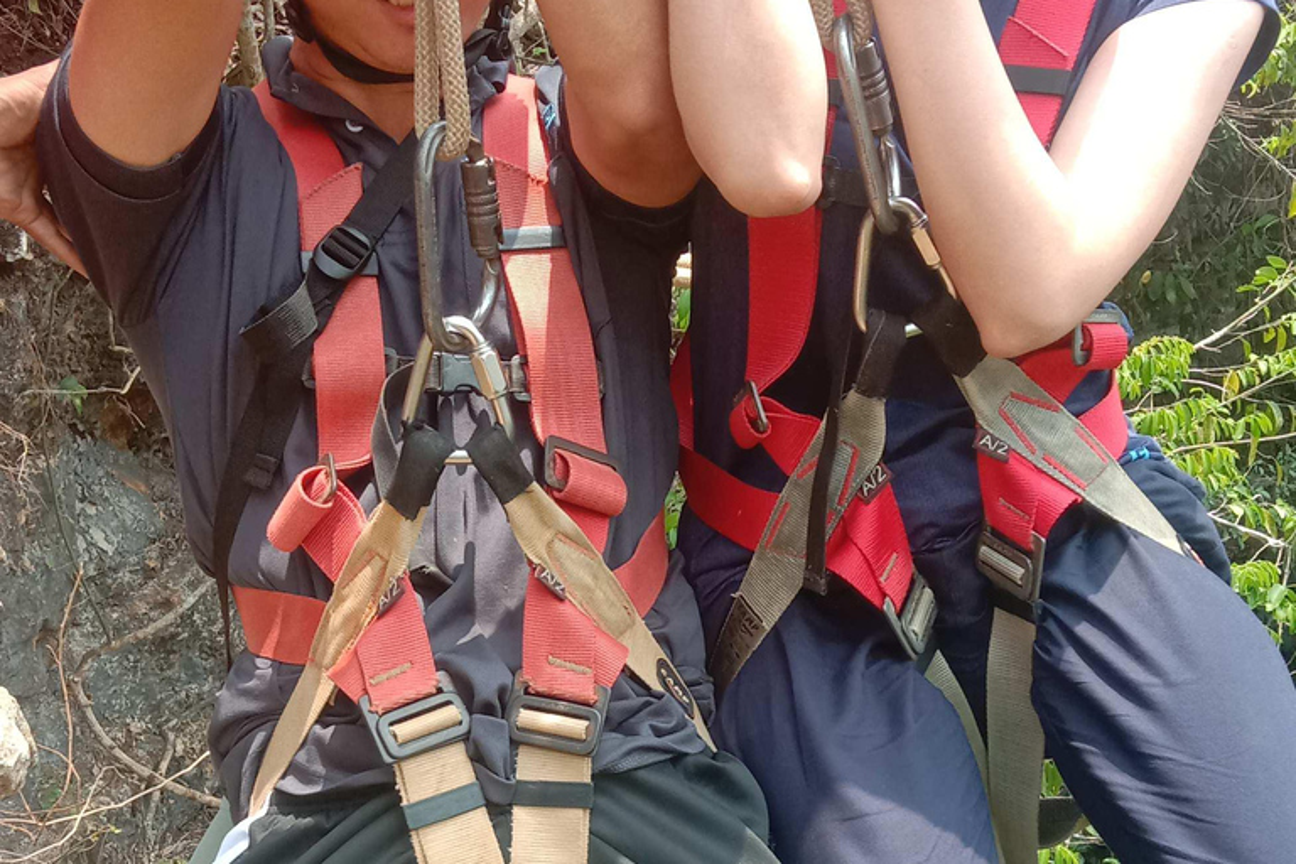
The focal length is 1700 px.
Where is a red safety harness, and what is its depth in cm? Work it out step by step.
Location: (360, 395)
Opposite edges: (436, 689), (512, 76)
Span in pixels = sqrt((512 - 436)^2 + (689 - 76)^2) = 618 px
Actual span ≈ 33.3 cm
Distance = focal length * actual span / span in pixels = 1700 * 33.3 / 618 = 91.6 cm
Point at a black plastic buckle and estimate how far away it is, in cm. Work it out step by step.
Location: (405, 714)
Opposite edges: (372, 733), (468, 716)
Span in pixels = sqrt((468 - 372)^2 + (733 - 716)^2) = 97 px
Actual span ≈ 4.8 cm
Distance = focal length * actual span / span in pixels = 1700 * 4.8 / 97 = 84.1 cm
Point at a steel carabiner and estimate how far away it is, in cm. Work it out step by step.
Location: (869, 120)
Opposite edges: (847, 16), (893, 233)
Span in pixels = sqrt((893 - 847)^2 + (233 - 16)^2) = 222 px
Actual span ≈ 11.2 cm
Distance = focal length * actual span / span in pixels = 1700 * 11.2 / 222 = 85.8 cm
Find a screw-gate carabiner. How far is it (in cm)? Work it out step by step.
Location: (476, 232)
Opposite edges: (442, 120), (456, 351)
Span in pixels = sqrt((456 - 442)^2 + (351 - 120)^2) = 231 px
Actual span ≈ 11.1 cm
Distance = focal length * actual span / span in pixels = 1700 * 11.1 / 231 = 81.7 cm
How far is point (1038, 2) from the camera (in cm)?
92.6
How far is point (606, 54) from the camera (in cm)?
86.4
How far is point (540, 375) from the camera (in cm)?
92.6
